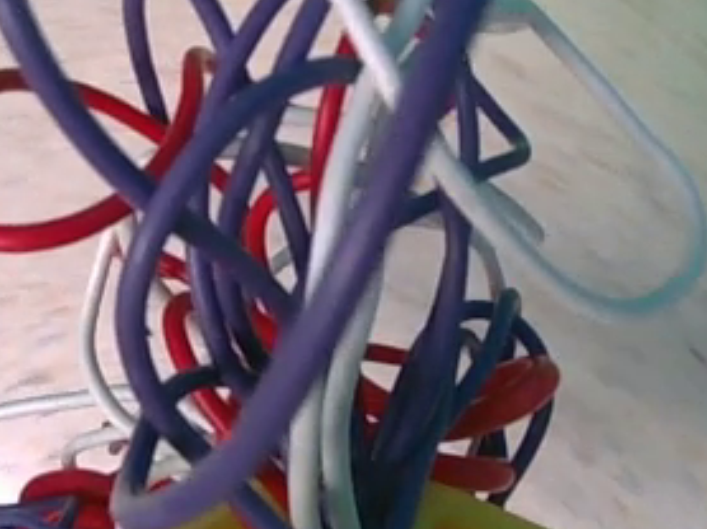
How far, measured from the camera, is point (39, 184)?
239 mm

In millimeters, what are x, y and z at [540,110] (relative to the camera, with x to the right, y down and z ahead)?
(41, -34, 217)

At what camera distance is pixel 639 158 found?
21.1 cm

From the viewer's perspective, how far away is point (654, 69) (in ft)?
0.699

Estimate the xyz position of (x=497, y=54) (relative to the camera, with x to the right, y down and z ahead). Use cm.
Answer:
(3.2, -4.7, 22.1)

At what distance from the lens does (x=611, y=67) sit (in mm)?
215

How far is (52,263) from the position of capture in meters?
0.235

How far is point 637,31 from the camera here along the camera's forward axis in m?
0.215

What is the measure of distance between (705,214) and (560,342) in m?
0.040

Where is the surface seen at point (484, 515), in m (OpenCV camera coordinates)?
(0.011, 0.021, 0.085)

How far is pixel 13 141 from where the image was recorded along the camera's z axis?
24.2 centimetres

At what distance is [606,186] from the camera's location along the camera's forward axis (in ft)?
0.695

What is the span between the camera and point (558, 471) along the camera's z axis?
0.206 m
